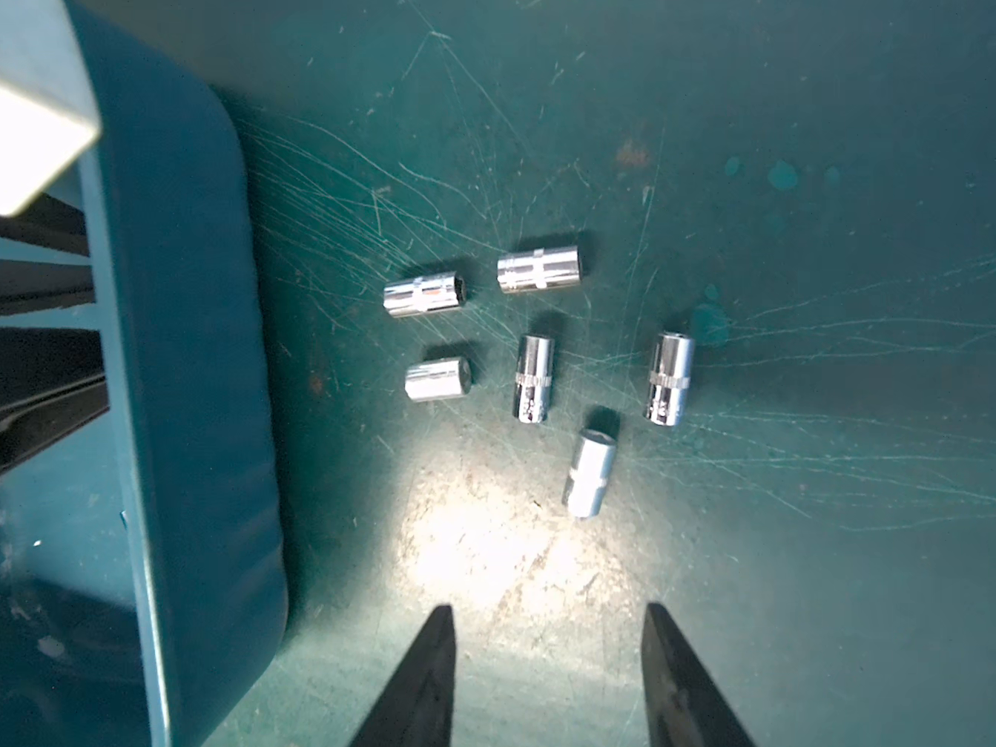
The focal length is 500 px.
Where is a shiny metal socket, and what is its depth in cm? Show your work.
Position in the image: (673, 360)
Edges: (660, 424), (679, 334)
Size in pixels = √((679 − 660)² + (424 − 334)²) = 92 px
Physical size ≈ 2.6 cm
Depth = focal length × physical size ÷ size in pixels = 500 × 2.6 ÷ 92 = 14.1 cm
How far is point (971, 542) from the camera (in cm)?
14.9
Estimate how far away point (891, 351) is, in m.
0.148
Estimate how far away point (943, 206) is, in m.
0.142
